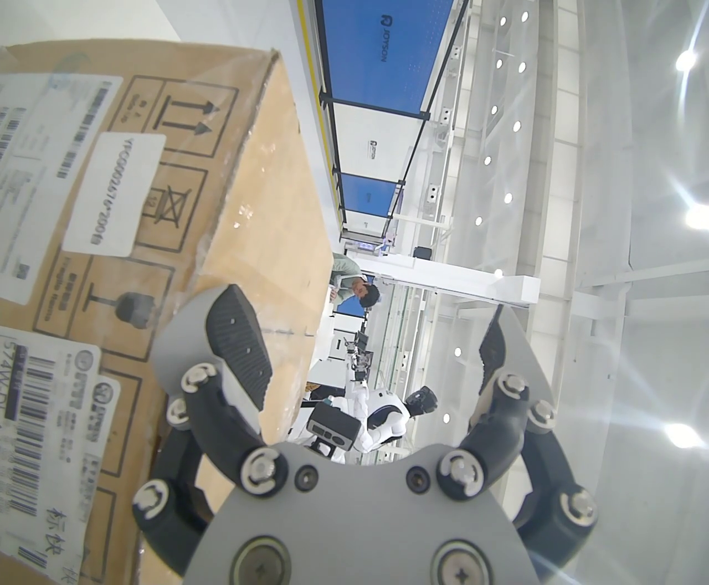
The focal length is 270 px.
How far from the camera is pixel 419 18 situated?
5.763ft

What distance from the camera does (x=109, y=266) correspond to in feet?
0.287

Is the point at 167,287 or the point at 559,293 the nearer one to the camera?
the point at 167,287

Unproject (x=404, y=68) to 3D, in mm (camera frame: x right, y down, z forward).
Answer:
(356, -1902, 2177)

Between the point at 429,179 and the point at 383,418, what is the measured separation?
6.171 m

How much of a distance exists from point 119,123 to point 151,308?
7.6cm

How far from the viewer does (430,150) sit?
21.292 feet

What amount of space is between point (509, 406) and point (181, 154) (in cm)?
14.0

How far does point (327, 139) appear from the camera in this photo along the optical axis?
3.280 metres

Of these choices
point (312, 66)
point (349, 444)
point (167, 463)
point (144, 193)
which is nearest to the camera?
point (167, 463)

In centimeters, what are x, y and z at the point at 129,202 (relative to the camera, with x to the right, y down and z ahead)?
(-8.4, -3.2, 9.1)

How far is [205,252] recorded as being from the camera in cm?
9.1

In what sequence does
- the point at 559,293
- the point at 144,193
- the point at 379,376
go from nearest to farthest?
the point at 144,193
the point at 559,293
the point at 379,376

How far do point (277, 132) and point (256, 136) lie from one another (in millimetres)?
21

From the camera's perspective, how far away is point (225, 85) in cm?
10.1

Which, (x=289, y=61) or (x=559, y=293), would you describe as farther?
(x=559, y=293)

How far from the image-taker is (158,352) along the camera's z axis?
0.257 feet

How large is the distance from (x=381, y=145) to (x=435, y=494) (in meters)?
3.675

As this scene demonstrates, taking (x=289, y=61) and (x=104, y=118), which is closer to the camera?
(x=104, y=118)

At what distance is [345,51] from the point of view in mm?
2132

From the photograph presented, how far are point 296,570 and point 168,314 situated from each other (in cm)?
8.0

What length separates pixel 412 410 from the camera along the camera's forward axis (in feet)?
6.590

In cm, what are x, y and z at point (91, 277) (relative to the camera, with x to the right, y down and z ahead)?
(-9.4, -0.5, 8.7)
